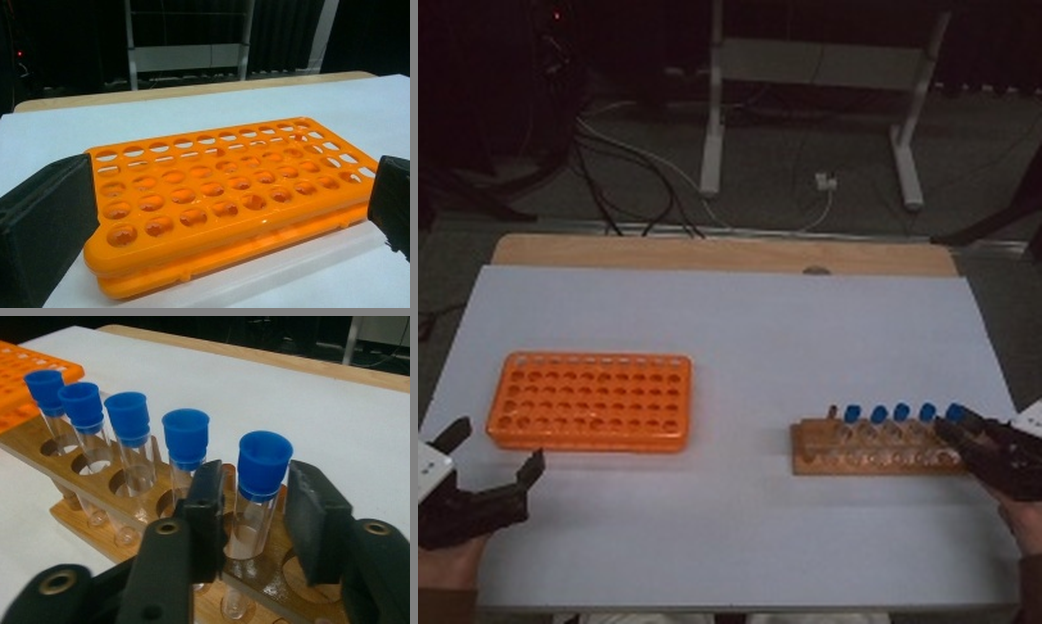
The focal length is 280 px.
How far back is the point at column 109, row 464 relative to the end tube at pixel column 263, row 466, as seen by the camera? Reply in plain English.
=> Roughly 7.2 cm farther from the camera.
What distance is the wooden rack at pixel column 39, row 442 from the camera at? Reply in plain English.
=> 16.9 cm.
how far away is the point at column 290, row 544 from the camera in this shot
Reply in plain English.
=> I'd say 8.8 cm.
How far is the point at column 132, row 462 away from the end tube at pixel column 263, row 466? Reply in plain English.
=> Somewhere around 7.1 cm.
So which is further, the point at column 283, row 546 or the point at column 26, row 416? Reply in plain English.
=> That would be the point at column 26, row 416.
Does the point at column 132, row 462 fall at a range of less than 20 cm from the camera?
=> Yes
